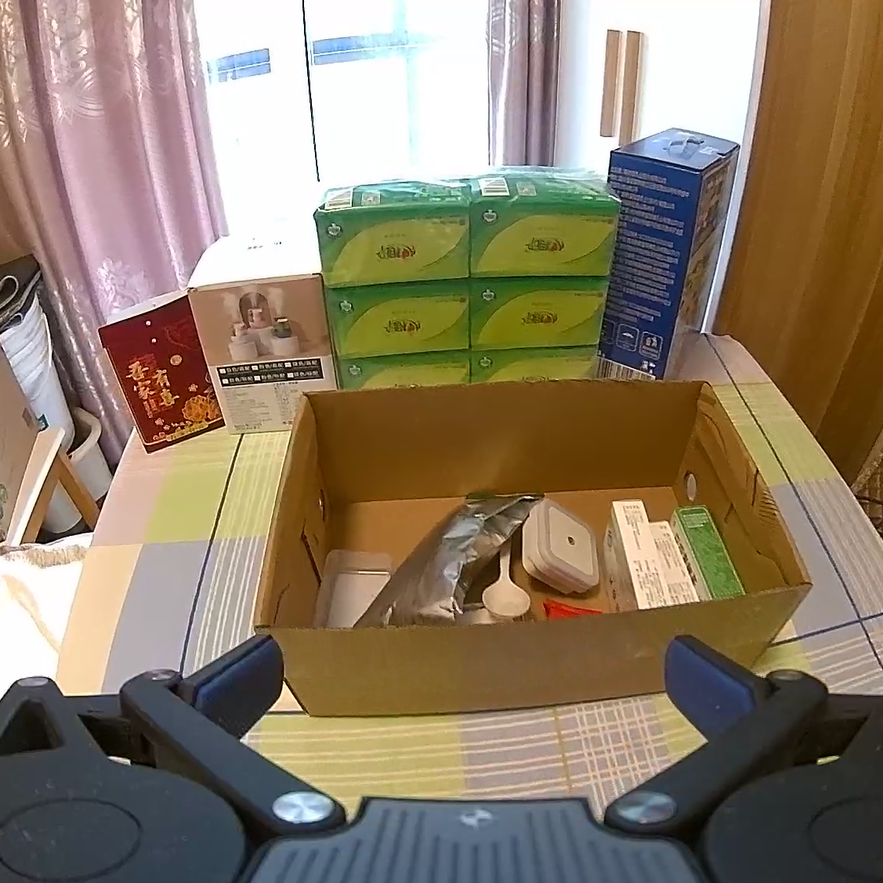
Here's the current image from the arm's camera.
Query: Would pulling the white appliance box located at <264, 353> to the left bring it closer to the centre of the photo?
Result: no
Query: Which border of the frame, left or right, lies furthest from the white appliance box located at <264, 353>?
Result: right
